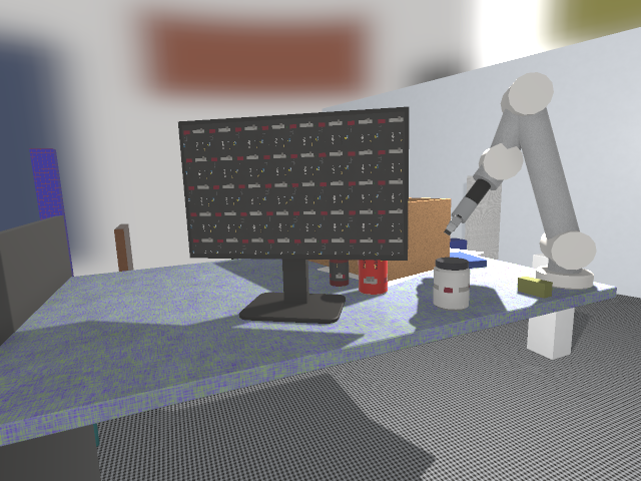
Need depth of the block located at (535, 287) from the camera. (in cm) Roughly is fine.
88 cm
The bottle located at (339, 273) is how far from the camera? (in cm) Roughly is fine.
100 cm
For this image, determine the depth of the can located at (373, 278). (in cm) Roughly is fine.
90 cm
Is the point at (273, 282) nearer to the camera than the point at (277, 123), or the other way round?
the point at (277, 123)
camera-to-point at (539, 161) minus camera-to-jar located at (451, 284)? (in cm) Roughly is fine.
14 cm
